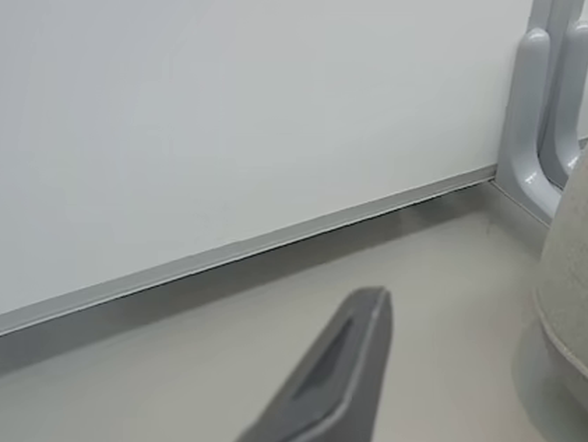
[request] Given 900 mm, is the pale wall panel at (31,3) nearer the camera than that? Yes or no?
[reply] Yes
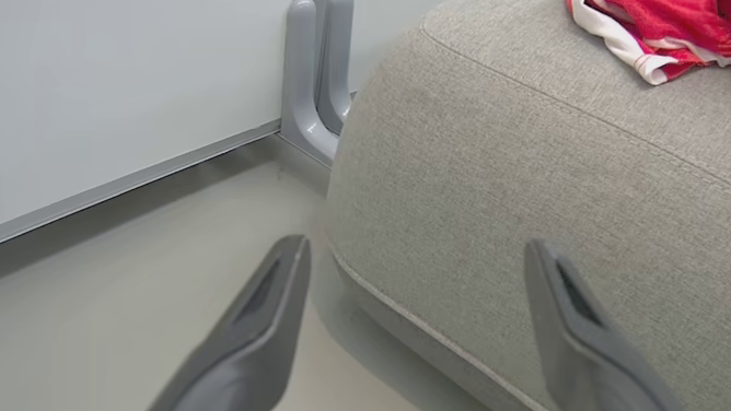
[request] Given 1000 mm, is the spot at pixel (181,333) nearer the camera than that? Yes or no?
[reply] Yes
